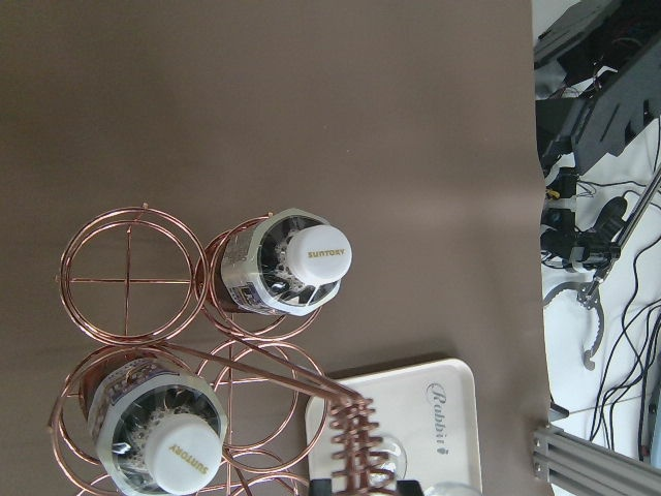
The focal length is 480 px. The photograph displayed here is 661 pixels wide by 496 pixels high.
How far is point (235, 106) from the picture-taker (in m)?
0.480

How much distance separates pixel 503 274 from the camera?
613 mm

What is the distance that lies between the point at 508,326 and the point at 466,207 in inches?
6.51

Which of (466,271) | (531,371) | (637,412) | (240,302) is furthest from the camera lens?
(637,412)

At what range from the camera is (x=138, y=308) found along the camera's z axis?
0.451 metres

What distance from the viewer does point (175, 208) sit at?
1.511ft

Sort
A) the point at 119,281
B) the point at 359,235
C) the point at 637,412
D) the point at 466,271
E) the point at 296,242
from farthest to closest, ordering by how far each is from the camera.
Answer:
the point at 637,412 → the point at 466,271 → the point at 359,235 → the point at 119,281 → the point at 296,242

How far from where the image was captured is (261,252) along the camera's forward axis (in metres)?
0.291

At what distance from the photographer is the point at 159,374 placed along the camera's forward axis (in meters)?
0.283

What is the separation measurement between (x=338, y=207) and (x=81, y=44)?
28.5 cm

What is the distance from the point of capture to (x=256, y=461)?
498 millimetres

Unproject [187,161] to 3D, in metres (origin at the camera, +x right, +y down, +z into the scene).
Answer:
(-0.138, -0.086, 0.464)

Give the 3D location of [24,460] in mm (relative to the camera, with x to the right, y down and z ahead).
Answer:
(-269, 184, 418)

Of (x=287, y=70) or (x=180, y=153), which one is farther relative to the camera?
(x=287, y=70)

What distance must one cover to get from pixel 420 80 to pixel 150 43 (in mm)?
295

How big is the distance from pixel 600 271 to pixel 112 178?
0.792 m

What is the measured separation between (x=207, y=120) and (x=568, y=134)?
50.2 cm

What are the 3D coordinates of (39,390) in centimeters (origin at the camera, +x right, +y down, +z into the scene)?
(-25.6, 12.3, 42.1)

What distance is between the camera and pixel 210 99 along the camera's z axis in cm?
47.0

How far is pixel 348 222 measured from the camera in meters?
0.530

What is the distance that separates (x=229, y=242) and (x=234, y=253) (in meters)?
0.031

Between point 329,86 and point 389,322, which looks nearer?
point 329,86

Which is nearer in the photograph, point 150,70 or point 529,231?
point 150,70
